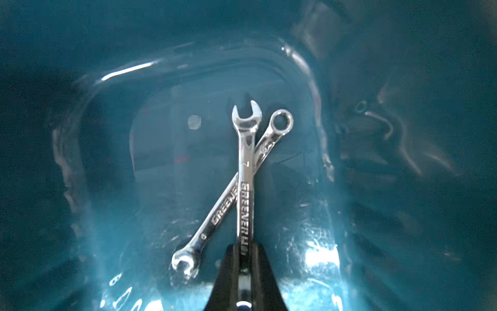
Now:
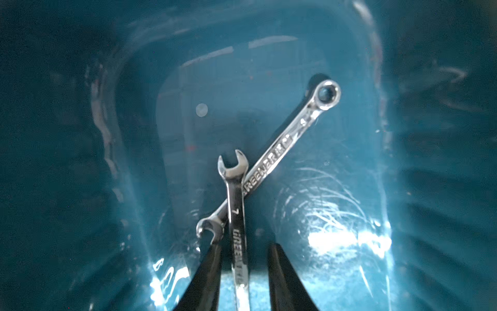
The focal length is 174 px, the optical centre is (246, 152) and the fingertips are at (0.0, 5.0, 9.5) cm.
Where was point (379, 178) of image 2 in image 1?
[327, 208]
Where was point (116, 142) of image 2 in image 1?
[78, 178]
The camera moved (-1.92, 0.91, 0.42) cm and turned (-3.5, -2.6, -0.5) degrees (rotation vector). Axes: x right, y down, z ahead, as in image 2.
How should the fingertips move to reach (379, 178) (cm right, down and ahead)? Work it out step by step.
Match in image 1: (327, 208)
Lens distortion: small
Corrected for the turn = (327, 208) rotated by (3.5, 2.6, 0.5) degrees = (335, 198)
Parallax in x = 335 − 379 = -44 px
Pixels from centre = 335 − 246 = 89 px
Depth = (focal length × move right − pixels from centre × move ahead) ÷ parallax = (174 × (-1.92) − 89 × 0.42) ÷ (-44) = (-334.08 − 37.38) ÷ (-44) = -371.46 ÷ (-44) = 8.4 cm
Right of the camera = (x − centre x) × depth ÷ focal length = (379 − 246) × 8.4 ÷ 174 = 6.4 cm
Down from the camera = (y − centre y) × depth ÷ focal length = (178 − 152) × 8.4 ÷ 174 = 1.3 cm
From the fingertips = (right, down, depth) − fingertips = (6.4, 1.3, 8.4) − (0.0, 5.0, 9.5) = (6.4, -3.7, -1.1) cm
Between the fingers? no
